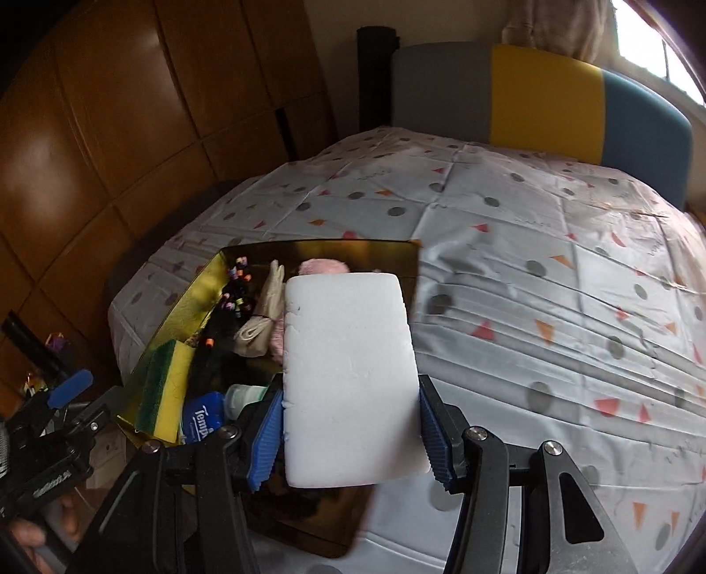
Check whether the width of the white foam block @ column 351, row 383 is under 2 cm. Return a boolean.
False
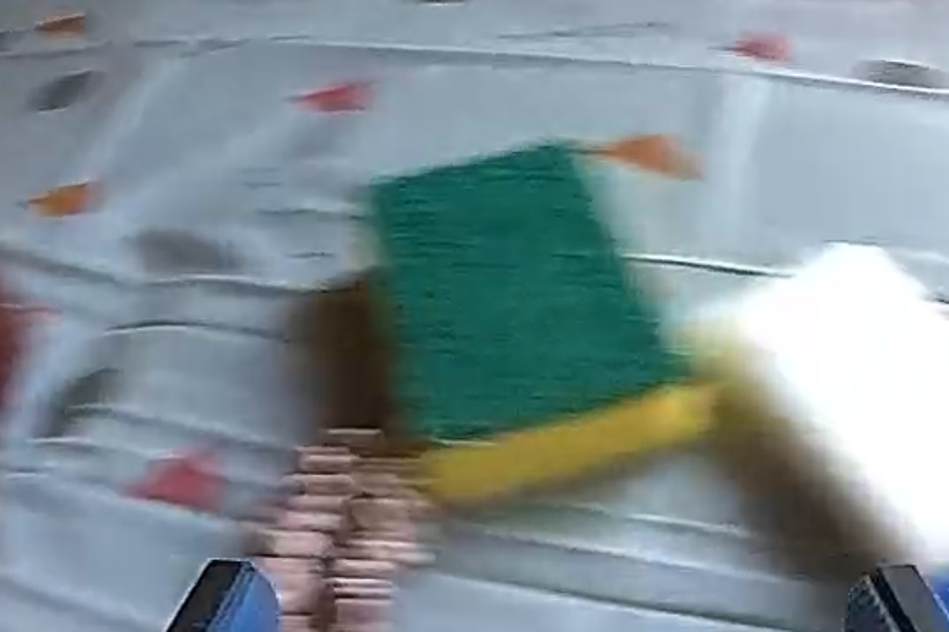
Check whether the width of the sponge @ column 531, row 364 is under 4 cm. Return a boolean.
False
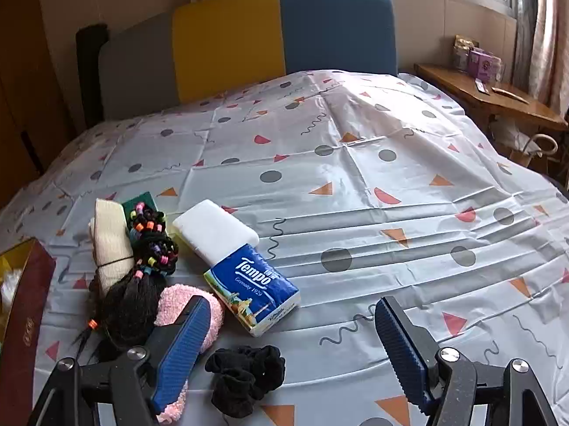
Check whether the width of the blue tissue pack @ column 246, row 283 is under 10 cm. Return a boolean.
True
